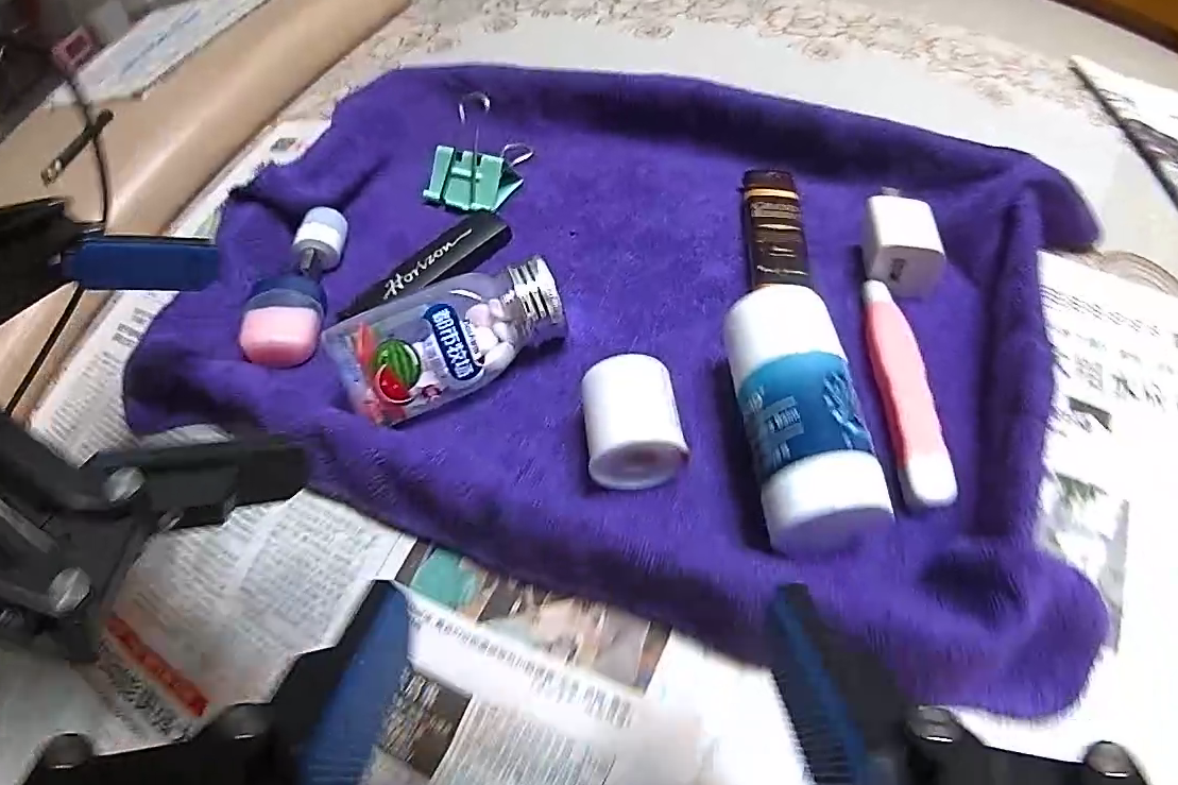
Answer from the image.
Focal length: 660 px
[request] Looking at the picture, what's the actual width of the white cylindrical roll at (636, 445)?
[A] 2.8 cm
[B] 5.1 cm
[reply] A
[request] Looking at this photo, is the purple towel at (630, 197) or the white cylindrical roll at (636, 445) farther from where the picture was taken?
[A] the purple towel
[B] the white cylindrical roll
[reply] A
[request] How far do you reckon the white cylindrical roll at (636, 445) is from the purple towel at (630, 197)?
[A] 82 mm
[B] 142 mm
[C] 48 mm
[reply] B
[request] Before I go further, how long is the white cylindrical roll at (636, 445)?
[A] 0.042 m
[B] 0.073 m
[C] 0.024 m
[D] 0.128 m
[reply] A
